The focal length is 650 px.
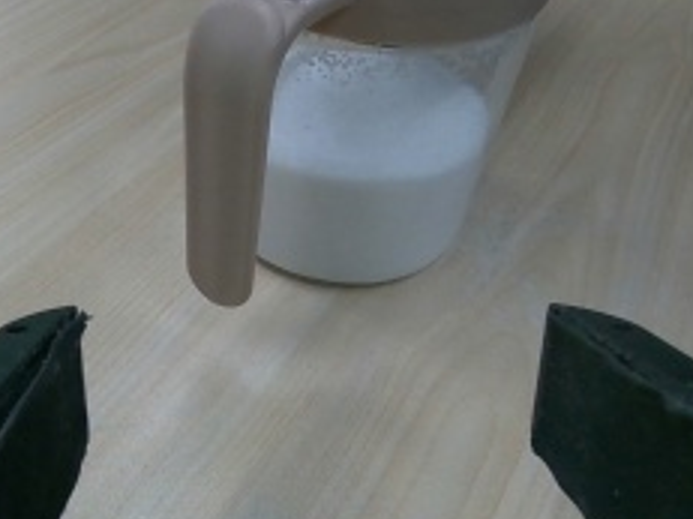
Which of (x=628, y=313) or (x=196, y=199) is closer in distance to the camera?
(x=196, y=199)

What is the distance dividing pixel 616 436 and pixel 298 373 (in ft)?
0.321

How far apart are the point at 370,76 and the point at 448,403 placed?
83mm

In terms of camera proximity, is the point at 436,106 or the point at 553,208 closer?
the point at 436,106

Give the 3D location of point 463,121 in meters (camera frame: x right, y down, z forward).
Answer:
(0.028, -0.033, 0.166)

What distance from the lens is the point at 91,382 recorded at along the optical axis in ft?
0.519

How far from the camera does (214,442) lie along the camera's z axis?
15.2 cm

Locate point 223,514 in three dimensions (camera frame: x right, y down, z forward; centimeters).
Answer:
(-2.7, 5.7, 14.0)

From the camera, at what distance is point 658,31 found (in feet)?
1.081

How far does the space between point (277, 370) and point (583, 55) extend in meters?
0.217

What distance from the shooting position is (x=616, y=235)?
22.5 cm

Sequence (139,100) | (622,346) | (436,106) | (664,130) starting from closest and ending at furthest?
(622,346)
(436,106)
(139,100)
(664,130)

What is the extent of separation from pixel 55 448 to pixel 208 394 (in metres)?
0.081

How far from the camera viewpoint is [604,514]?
86 mm

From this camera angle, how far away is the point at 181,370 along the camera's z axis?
0.542 feet

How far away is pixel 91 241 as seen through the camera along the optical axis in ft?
0.629

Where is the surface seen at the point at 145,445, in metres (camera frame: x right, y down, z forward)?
(-0.048, 0.045, 0.149)

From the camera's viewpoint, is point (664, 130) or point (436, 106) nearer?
point (436, 106)

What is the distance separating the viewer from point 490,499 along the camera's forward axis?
0.504 ft

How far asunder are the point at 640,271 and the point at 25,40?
0.251m

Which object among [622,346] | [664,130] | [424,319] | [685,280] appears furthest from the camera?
[664,130]

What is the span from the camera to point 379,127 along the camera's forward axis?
15.7 centimetres

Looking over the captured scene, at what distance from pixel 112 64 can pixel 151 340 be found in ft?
0.468
